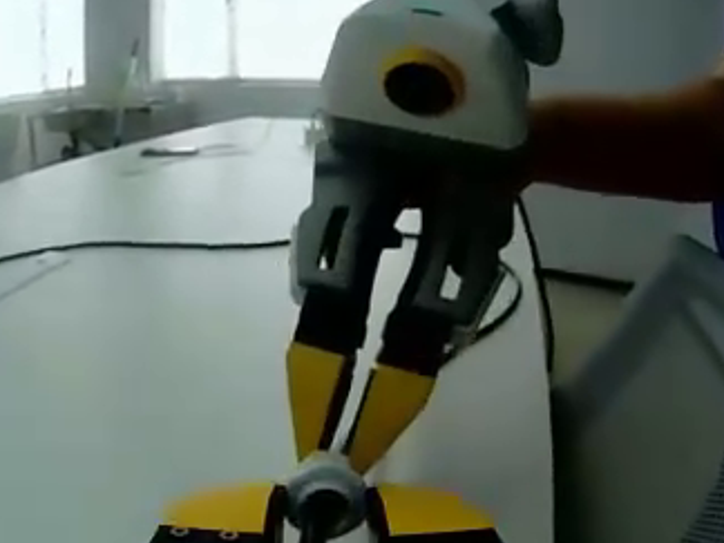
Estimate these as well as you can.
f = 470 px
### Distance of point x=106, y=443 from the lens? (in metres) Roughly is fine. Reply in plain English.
Point x=106, y=443 is at a depth of 0.27m.

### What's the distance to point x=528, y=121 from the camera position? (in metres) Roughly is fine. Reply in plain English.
The estimated depth of point x=528, y=121 from the camera is 0.16m.

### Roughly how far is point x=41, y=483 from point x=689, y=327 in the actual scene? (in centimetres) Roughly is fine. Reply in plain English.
The segment joining point x=41, y=483 and point x=689, y=327 has a length of 43cm.

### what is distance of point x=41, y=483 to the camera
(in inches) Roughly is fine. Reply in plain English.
Relative to the camera, point x=41, y=483 sits at a depth of 9in.

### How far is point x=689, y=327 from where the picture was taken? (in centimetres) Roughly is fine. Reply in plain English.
Relative to the camera, point x=689, y=327 sits at a depth of 26cm.

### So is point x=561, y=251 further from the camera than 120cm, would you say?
Yes

